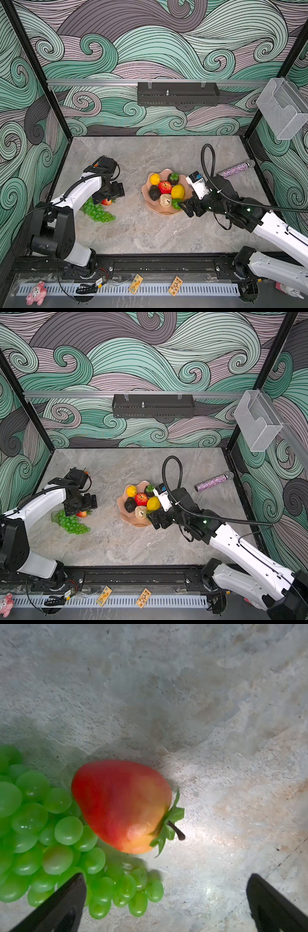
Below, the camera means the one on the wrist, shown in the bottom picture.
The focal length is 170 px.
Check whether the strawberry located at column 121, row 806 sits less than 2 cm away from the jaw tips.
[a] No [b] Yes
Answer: [a]
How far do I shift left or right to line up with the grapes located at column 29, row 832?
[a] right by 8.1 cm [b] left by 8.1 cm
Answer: [b]
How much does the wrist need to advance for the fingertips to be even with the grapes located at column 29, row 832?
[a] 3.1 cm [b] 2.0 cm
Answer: [b]
